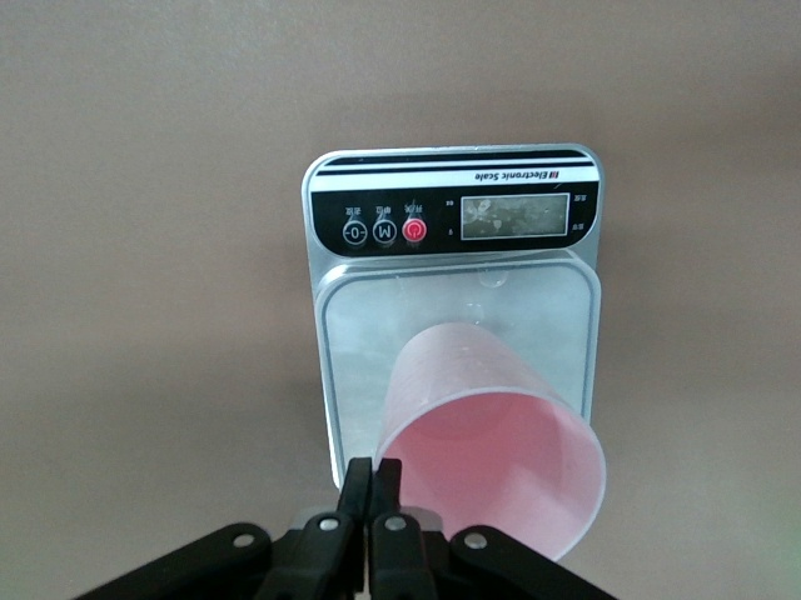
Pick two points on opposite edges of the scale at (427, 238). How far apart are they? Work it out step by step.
Actual size ≈ 14.2 cm
Edges: (316, 320), (600, 292)
Size in the image = √((600 − 316)² + (320 − 292)²) = 285 px
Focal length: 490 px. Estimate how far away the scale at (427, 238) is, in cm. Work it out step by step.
Distance from the camera = focal length × actual size ÷ size in the image = 490 × 14.2 ÷ 285 = 24.4 cm
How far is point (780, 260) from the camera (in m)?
0.28
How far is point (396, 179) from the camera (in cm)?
23.1
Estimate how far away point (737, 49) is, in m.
0.24
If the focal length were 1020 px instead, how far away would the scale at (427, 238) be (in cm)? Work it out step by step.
Distance from the camera = focal length × actual size ÷ size in the image = 1020 × 14.2 ÷ 285 = 50.8 cm
